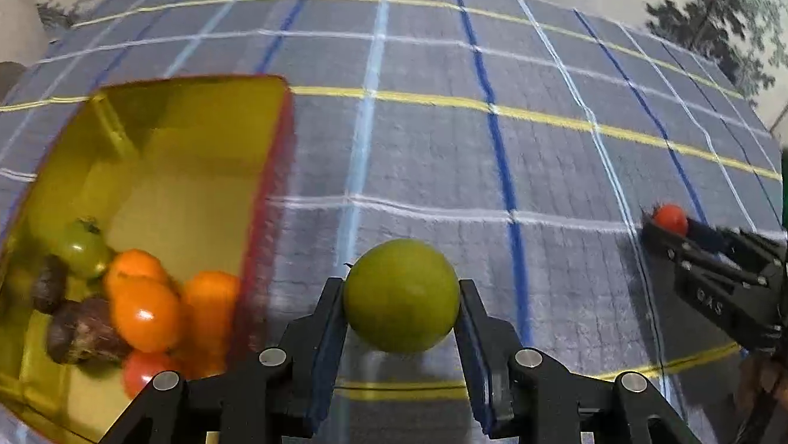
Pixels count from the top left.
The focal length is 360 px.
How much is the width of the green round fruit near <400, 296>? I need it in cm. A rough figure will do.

3

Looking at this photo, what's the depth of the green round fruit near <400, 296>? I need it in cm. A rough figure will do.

10

